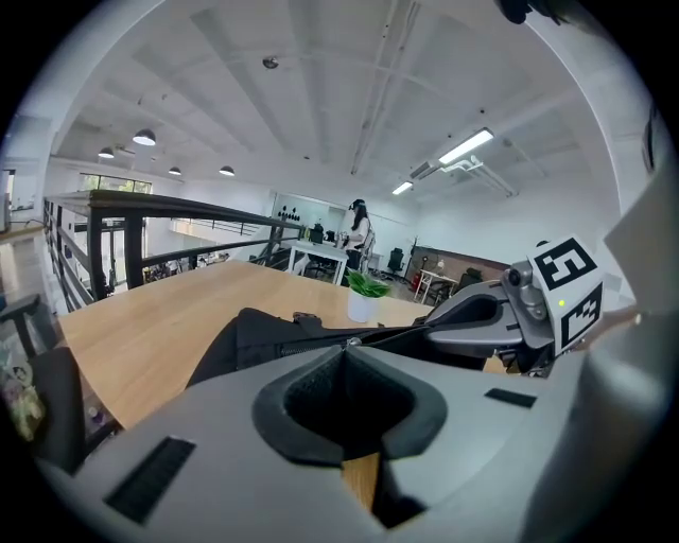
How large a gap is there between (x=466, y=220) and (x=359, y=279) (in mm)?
4220

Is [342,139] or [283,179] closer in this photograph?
[342,139]

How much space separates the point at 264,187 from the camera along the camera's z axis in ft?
17.320

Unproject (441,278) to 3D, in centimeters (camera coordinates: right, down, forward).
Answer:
(229.3, 18.9, 323.9)

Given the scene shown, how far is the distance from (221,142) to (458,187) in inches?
306.20

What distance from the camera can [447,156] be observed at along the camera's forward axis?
80.65 inches

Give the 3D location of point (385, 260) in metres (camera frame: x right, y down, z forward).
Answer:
(1.692, -0.358, 5.772)

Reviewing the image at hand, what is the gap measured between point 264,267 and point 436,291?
3.798 m

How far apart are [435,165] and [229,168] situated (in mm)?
5839

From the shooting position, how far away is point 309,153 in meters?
4.685

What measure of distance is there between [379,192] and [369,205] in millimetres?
602

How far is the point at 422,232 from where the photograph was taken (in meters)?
4.940

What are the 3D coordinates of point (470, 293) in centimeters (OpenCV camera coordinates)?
(16.3, 2.9, 16.6)

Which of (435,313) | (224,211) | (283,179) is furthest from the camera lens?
(283,179)

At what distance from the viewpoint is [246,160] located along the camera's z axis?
481.3cm

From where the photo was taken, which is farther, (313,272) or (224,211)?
(313,272)

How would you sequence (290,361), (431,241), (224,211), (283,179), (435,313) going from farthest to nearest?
(283,179), (431,241), (224,211), (435,313), (290,361)

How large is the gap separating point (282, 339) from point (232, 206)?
22.309 ft

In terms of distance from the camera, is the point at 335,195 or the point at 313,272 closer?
the point at 313,272

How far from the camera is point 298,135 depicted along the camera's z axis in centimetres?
370.4

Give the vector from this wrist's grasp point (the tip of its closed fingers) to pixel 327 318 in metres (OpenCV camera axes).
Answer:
(-0.046, 0.095, 0.363)

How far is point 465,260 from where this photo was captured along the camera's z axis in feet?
10.163

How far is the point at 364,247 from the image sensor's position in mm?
2444

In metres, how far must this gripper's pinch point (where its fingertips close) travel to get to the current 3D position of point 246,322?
0.091

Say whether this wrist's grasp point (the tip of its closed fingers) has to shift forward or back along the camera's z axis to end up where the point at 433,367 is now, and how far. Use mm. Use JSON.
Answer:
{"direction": "back", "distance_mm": 46}

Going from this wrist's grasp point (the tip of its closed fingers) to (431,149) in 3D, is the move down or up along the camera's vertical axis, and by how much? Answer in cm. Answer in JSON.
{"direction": "up", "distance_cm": 270.3}

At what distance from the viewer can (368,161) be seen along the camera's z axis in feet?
13.853
